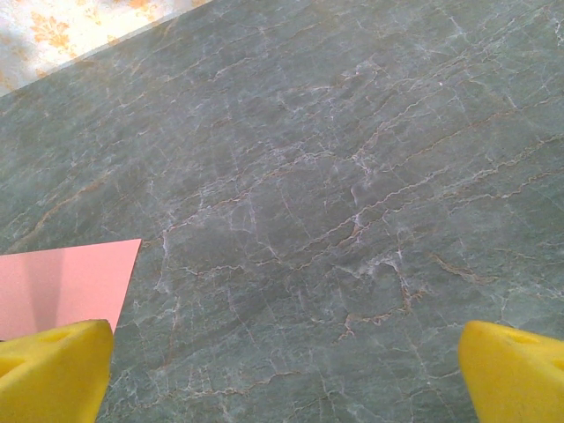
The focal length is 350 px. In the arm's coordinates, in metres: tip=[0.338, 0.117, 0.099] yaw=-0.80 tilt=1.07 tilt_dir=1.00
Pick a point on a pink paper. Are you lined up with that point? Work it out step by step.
Pink paper: pixel (51, 288)
Where the gripper would land if it went straight down: (358, 375)
Error right in the picture ≈ -0.233 m
Error up in the picture ≈ 0.072 m
Picture right, in the arm's axes = (cos(yaw), sin(yaw)) = (cos(-0.80), sin(-0.80)) = (0.697, -0.717)
Picture up, in the arm's axes = (-sin(yaw), cos(yaw)) = (0.717, 0.697)
Move = error right × picture right + error up × picture up = -0.233 × (0.697, -0.717) + 0.072 × (0.717, 0.697) = (-0.111, 0.217) m
New position = tip + move = (0.338, 0.117) + (-0.111, 0.217) = (0.227, 0.334) m
Length of the move = √((-0.111)² + 0.217²) = 0.244 m
Lined up (within 0.02 m)? 0.244 ≥ 0.02, so no
